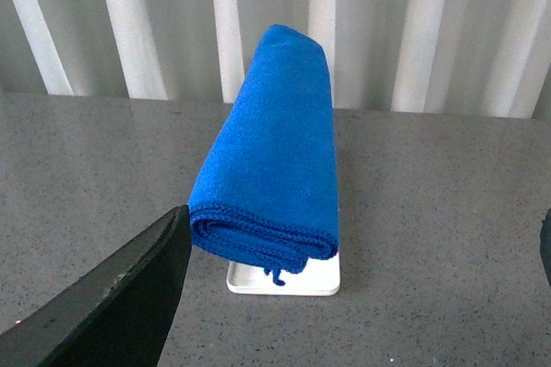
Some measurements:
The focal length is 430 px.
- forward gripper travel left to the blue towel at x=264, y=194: 16.1 centimeters
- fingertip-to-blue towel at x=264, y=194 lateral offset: 4.9 centimeters to the left
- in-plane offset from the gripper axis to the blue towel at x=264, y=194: 4.9 centimeters to the left, 11.7 centimeters down
